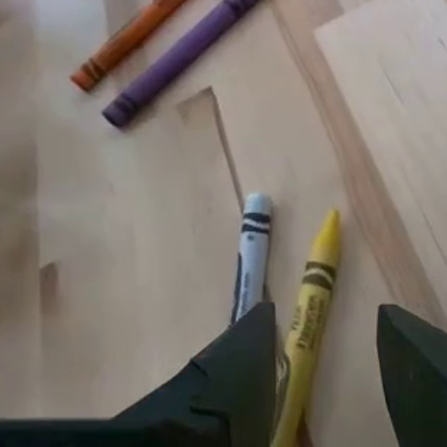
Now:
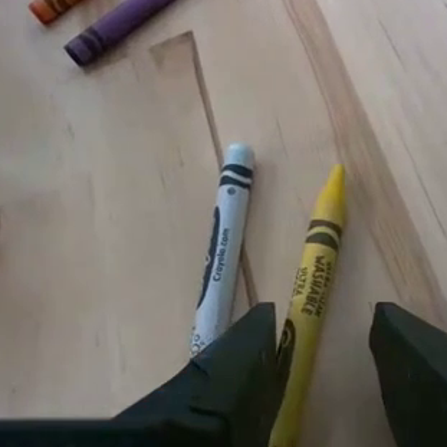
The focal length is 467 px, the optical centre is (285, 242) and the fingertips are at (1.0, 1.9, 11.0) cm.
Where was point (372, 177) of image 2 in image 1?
[377, 211]
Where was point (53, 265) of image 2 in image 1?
[104, 309]
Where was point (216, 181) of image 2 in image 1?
[239, 227]
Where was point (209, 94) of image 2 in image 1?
[229, 144]
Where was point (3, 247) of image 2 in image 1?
[63, 296]
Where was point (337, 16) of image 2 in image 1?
[339, 60]
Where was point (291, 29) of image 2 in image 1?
[298, 76]
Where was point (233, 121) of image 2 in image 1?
[252, 169]
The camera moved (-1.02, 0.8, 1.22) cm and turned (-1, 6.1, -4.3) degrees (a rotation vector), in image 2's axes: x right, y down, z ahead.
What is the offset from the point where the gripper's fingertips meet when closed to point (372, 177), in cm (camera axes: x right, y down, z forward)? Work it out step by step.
In image 1: (377, 211)
Lens distortion: small
Without the rotation = (377, 211) rotated by (1, -6.1, 4.3) degrees = (329, 208)
Parallax in x = 329 - 372 = -43 px
Pixels from centre = 329 - 285 = 44 px
Depth = (focal length * move right - pixels from centre * move ahead) / parallax = (467 * (-1.02) - 44 * 1.22) / (-43) = (-476.34 - 53.68) / (-43) = -530.02 / (-43) = 12.3 cm
Right of the camera = (x - centre x) * depth / focal length = (372 - 285) * 12.3 / 467 = 2.3 cm
Down from the camera = (y - centre y) * depth / focal length = (177 - 242) * 12.3 / 467 = -1.7 cm
From the fingertips = (right, down, depth) - fingertips = (2.3, -1.7, 12.3) - (1.0, 1.9, 11.0) = (1.3, -3.6, 1.3) cm
Between the fingers? no
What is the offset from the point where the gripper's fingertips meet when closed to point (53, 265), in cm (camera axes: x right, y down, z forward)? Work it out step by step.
In image 1: (104, 309)
Lens distortion: small
Without the rotation = (104, 309) rotated by (1, -6.1, 4.3) degrees = (40, 287)
Parallax in y = 287 - 265 = 22 px
Pixels from centre = 287 - 242 = 45 px
Depth = (focal length * move down - pixels from centre * move ahead) / parallax = (467 * 0.8 - 45 * 1.22) / 22 = (373.6 - 54.9) / 22 = 318.7 / 22 = 14.5 cm
Right of the camera = (x - centre x) * depth / focal length = (53 - 285) * 14.5 / 467 = -7.2 cm
Down from the camera = (y - centre y) * depth / focal length = (265 - 242) * 14.5 / 467 = 0.7 cm
From the fingertips = (right, down, depth) - fingertips = (-7.2, 0.7, 14.5) - (1.0, 1.9, 11.0) = (-8.2, -1.2, 3.5) cm
Between the fingers? no
